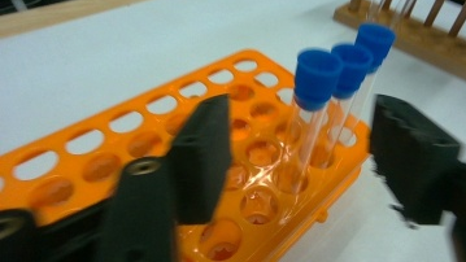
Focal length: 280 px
<question>Suppose a robot drags the orange rack near (57, 171) a little to the left. Relative to the image, is that toward the centre or away from the centre?
a: away from the centre
b: toward the centre</question>
<answer>a: away from the centre</answer>
<question>If the image were rotated a full 360 degrees, which side would the orange rack near (57, 171) be on, left or right?
a: right
b: left</question>
<answer>b: left</answer>
<question>If the robot was trying to centre the blue cap near (319, 64), did its aim overshoot to the right?
a: no
b: yes</question>
<answer>a: no</answer>
